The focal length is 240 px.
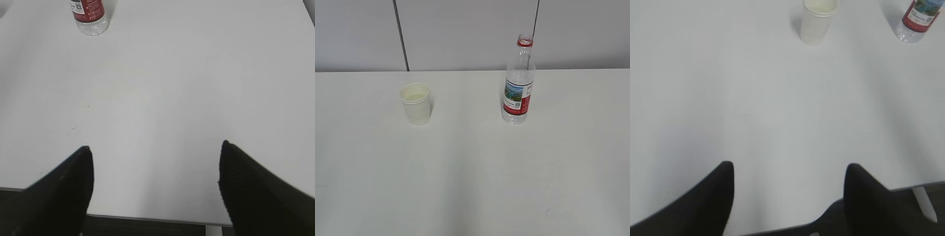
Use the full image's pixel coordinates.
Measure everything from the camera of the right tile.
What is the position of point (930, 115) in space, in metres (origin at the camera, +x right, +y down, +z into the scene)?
(0.269, 0.011, 0.459)

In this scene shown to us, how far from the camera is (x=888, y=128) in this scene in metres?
0.43

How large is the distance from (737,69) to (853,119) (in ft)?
0.79

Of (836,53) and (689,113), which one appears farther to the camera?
(836,53)

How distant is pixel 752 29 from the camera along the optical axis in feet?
1.78

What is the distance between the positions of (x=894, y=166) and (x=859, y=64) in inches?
8.93

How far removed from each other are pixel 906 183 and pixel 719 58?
0.40 m

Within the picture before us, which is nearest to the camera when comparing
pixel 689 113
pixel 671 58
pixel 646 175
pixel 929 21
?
pixel 646 175

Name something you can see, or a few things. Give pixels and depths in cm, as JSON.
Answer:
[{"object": "cup", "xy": [817, 20], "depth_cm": 46.2}]

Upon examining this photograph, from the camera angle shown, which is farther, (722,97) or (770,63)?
(770,63)

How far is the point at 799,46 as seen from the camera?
1.740 feet

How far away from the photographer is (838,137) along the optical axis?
0.41 meters

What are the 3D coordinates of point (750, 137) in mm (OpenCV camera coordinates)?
(-60, 44, 393)

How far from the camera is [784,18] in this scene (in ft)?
1.90

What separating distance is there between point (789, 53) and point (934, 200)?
0.38 meters

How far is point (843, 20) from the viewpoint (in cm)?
59.8

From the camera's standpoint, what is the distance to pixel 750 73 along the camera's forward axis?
0.47 metres

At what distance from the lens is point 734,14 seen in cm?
56.4
